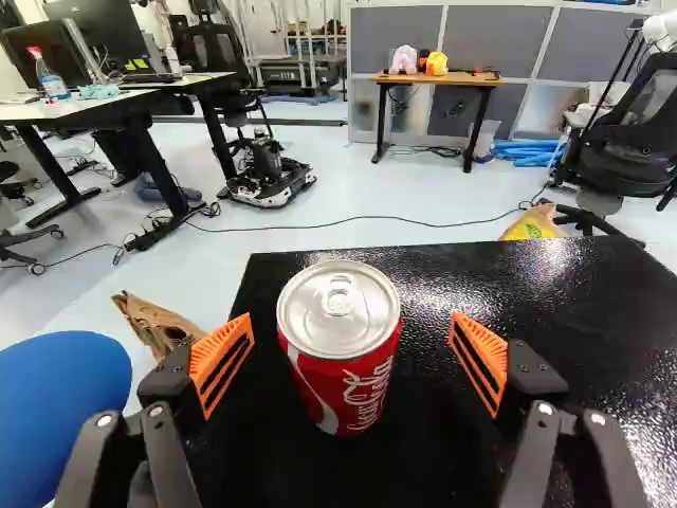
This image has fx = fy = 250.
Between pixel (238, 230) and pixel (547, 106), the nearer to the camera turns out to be pixel (238, 230).
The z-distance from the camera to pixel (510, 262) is 0.9 feet.
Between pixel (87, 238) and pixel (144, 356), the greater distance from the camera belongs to pixel (87, 238).
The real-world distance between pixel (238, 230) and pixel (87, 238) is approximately 3.5 feet.
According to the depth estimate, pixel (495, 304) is 0.8 feet from the camera.
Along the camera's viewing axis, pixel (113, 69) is 4.4 feet out.
